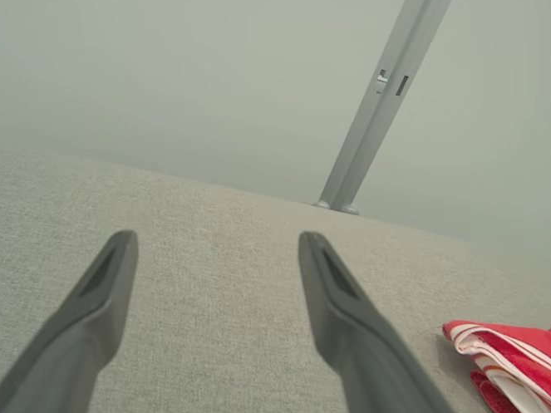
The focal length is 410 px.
Prompt: Distance from camera: which is greater, point (518,391) or point (381,380)?
Response: point (518,391)

Prompt: Is point (121,138) or is point (262,395) the farther one from the camera?
Response: point (121,138)

Prompt: How distant is point (121,138) from point (262,395)?
Response: 59.4 cm

Prompt: Camera-to-point (292,36) range?
Response: 67.7 cm

Prompt: Along the viewing direction, how far away is point (257,44)?
Response: 67.1 cm

Prompt: How far does point (381,380) sit from point (184,148)?
Response: 70.0 cm

Prompt: I want to know how far point (184,148) is from the camera.
Response: 73.3 cm

Prompt: What is the direct line distance between point (518,391) and point (292,36)?
Response: 57.5 cm

